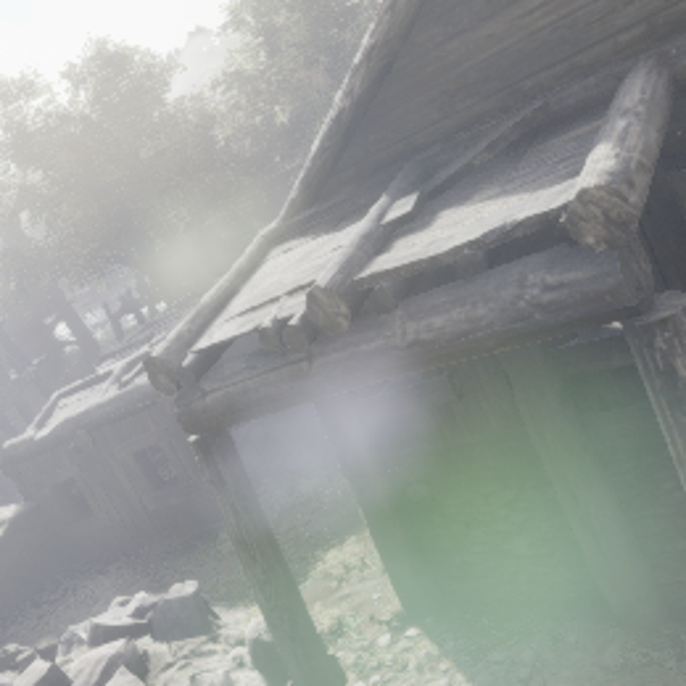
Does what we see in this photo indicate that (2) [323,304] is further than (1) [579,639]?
No

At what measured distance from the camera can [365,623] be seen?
34.9ft

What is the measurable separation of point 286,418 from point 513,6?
36.9 ft

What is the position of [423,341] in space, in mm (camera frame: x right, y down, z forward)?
(560, -13, 6316)

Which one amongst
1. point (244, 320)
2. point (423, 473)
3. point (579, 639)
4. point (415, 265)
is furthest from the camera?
point (423, 473)

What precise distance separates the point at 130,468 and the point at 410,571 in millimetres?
7600

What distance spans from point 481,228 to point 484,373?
2924 millimetres

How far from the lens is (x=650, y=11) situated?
680 cm

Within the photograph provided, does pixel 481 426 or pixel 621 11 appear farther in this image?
pixel 481 426

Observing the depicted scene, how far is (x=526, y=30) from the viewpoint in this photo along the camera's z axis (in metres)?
7.27

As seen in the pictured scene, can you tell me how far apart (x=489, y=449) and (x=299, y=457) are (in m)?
8.32

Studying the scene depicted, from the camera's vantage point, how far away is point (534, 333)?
587 centimetres

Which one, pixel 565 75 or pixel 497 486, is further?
pixel 497 486

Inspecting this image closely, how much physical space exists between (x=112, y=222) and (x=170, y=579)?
1825 centimetres

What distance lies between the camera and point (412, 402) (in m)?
9.32

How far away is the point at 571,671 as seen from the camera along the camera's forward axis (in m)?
8.58

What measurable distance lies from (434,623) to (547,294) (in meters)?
5.72

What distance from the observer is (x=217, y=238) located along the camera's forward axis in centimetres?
3941

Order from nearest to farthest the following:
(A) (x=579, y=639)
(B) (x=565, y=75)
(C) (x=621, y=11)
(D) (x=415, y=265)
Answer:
(D) (x=415, y=265) → (C) (x=621, y=11) → (B) (x=565, y=75) → (A) (x=579, y=639)

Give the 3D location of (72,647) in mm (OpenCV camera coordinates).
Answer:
(-3984, 4442, 12035)

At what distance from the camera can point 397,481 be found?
1006 centimetres

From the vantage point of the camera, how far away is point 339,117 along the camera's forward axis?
835cm

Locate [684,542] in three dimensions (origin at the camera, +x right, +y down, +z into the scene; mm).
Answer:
(3184, 1883, 8416)
